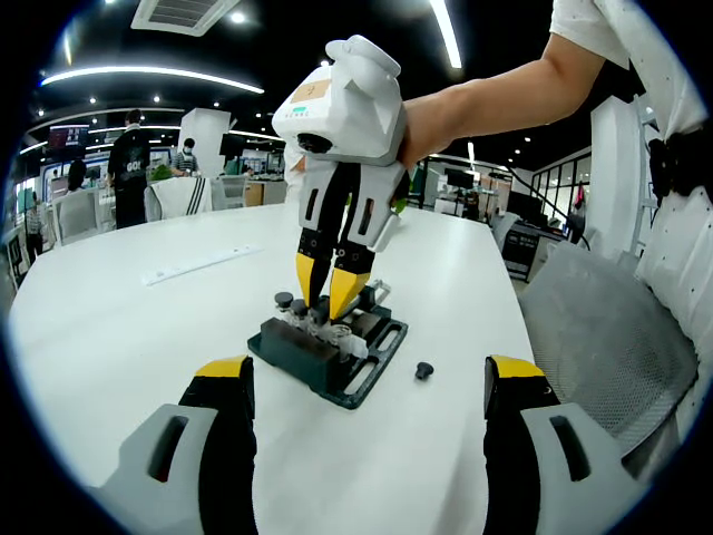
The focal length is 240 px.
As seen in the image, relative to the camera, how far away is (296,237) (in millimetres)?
661

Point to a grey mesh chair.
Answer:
(607, 334)

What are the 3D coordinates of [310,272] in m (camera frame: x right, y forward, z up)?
(-0.045, 0.193, -0.011)

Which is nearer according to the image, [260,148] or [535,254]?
[535,254]

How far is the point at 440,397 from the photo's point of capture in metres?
0.189

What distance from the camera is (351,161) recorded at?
0.162 metres

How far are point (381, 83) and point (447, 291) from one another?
386 mm

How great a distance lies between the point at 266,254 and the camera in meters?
0.503

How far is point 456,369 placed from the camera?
228 millimetres

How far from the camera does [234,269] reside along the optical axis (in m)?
0.407

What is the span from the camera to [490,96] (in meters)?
0.150

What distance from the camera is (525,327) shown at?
315 mm

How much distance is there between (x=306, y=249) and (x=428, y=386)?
17.5 cm

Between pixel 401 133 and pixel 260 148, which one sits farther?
pixel 260 148

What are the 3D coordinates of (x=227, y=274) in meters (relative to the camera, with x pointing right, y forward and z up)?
(-0.250, 0.379, -0.029)

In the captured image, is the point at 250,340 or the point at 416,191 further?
the point at 416,191

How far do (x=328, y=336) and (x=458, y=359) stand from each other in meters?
0.159

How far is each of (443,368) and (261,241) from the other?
1.772 feet
